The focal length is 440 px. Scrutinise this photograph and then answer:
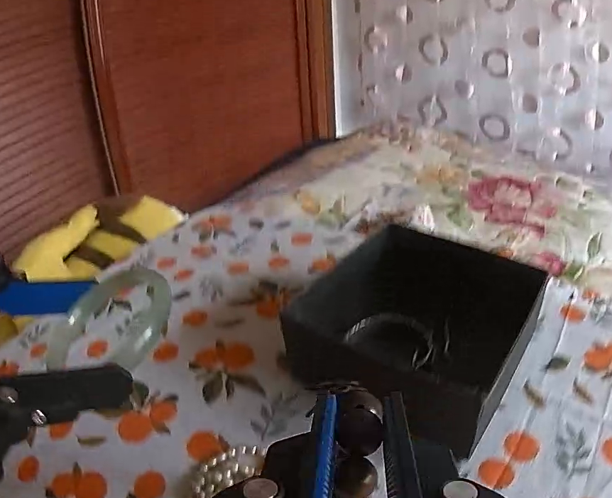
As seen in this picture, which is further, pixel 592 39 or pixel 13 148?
pixel 592 39

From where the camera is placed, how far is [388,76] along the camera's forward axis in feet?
7.133

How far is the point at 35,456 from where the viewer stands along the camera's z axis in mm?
234

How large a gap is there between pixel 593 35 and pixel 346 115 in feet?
4.623

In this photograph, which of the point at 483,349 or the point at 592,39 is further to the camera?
the point at 592,39

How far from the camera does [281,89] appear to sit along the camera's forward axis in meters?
1.299

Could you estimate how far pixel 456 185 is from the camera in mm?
1162

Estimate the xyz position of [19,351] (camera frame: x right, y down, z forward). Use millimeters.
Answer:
(-267, 83, 332)

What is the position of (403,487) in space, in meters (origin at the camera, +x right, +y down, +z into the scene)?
(0.018, 0.045, 0.073)

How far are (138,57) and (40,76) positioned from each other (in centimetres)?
23.1

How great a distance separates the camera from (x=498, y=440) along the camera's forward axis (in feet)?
0.705

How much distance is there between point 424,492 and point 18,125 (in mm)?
944

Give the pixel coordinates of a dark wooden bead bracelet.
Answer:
(360, 423)

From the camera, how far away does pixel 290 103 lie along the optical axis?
1350mm

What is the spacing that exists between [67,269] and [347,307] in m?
0.459

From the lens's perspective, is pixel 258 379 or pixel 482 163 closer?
pixel 258 379

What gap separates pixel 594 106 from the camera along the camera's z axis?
5.205 ft

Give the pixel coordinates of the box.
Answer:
[476, 381]

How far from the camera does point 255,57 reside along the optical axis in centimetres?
116.4
